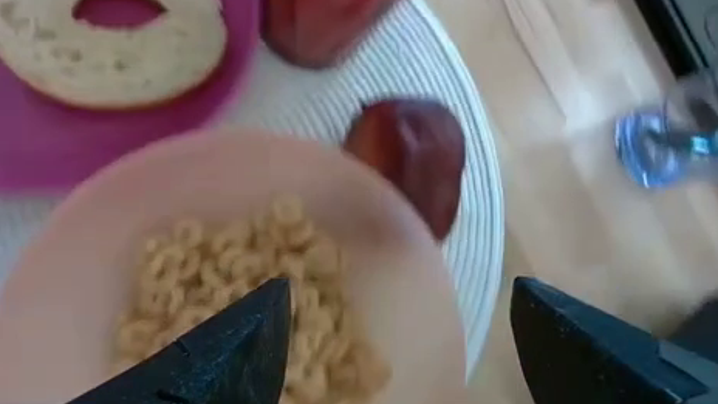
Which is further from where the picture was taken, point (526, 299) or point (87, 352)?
point (87, 352)

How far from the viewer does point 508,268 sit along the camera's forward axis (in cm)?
30.6

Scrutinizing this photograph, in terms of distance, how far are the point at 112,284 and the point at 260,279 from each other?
0.205 feet

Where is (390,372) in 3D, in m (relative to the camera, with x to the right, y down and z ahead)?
(0.015, 0.081, 0.239)

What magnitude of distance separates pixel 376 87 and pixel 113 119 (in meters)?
0.14

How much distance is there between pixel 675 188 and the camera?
0.37 metres

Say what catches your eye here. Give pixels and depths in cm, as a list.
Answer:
- peach translucent bowl (382, 307): 24.2 cm

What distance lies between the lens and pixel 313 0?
22.5 cm

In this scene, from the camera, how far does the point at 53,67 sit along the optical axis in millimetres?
220

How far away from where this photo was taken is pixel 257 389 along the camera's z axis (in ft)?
0.26

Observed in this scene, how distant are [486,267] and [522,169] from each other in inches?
2.83

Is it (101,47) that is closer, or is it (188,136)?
(188,136)

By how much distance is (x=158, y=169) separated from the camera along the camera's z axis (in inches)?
7.79

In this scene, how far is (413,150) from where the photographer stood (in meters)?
0.24

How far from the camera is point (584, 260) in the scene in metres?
0.33

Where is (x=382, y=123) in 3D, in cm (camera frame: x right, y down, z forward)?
(1.1, -3.7, 24.1)

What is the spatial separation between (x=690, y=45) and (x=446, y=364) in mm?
342

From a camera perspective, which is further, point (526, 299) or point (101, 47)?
point (101, 47)
